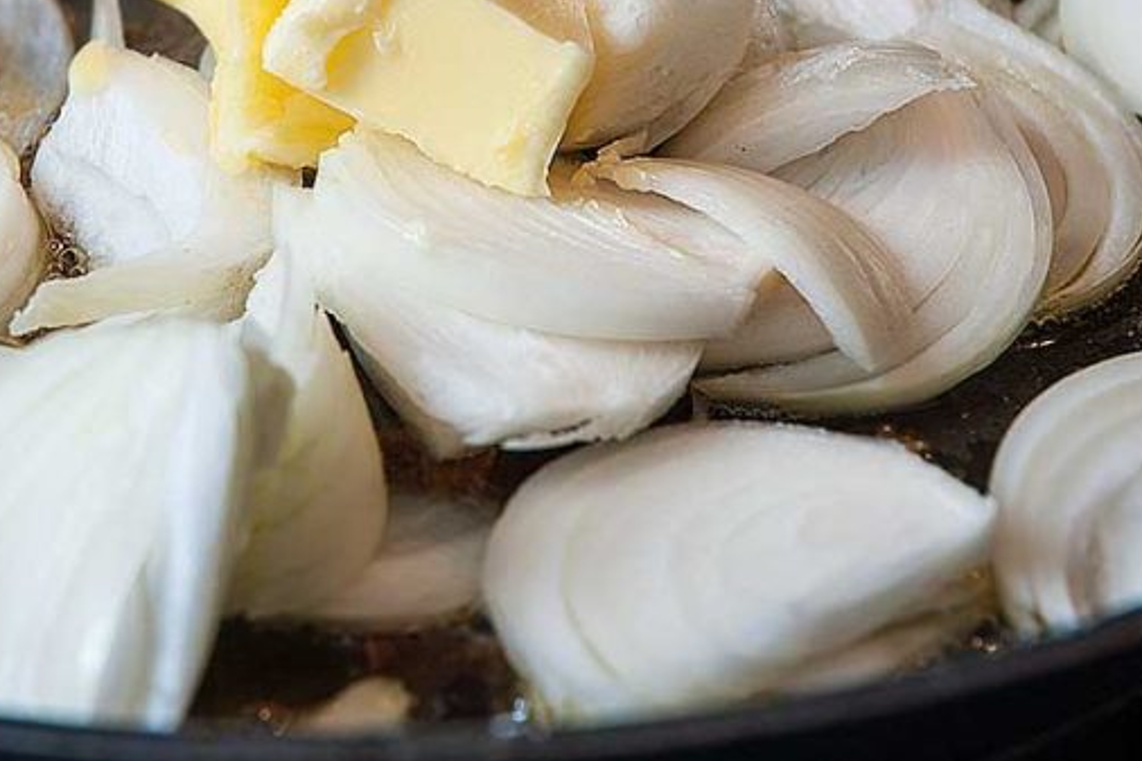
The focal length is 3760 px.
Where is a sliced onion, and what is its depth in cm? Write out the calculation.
Position in the image: (716, 561)
Opposite edges: (486, 608), (989, 506)
Size in pixels = √((989 − 486)² + (608 − 506)²) = 513 px
Physical size ≈ 5.5 cm
Depth = focal length × physical size ÷ size in pixels = 3760 × 5.5 ÷ 513 = 40.3 cm
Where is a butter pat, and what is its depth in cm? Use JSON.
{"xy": [438, 41], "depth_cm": 43.2}
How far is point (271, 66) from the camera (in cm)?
43.3
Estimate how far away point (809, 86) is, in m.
0.457
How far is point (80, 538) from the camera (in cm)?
38.0
